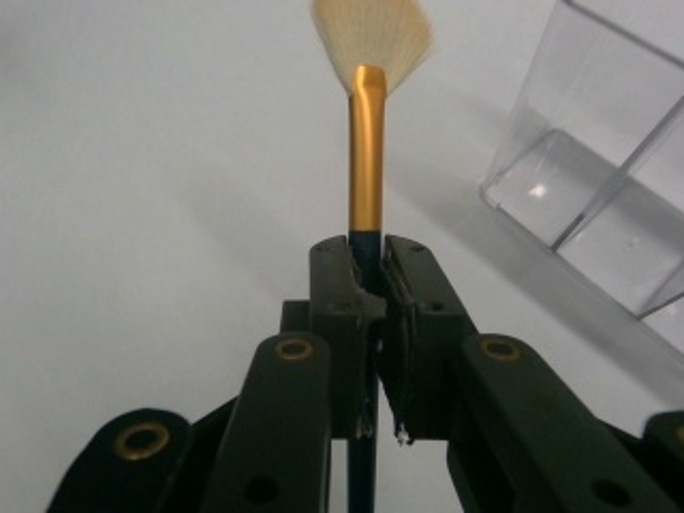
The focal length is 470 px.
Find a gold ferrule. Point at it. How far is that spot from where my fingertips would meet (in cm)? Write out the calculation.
Where the fingertips would meet: at (358, 283), depth ~ 11.2 cm
Gold ferrule: at (368, 88), depth ~ 9.4 cm
Forward = object depth - fingertip depth = 9.4 - 11.2 = -1.8 cm
Right of the fingertips ~ 0.1 cm
Down from the fingertips ~ -4.1 cm
Total distance = sqrt(forward**2 + right**2 + down**2) = sqrt((-1.8)**2 + 0.1**2 + (-4.1)**2) = 4.5 cm
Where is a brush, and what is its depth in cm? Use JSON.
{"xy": [375, 30], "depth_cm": 9.4}
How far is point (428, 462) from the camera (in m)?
0.172
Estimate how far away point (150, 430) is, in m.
0.059
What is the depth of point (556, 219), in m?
0.195
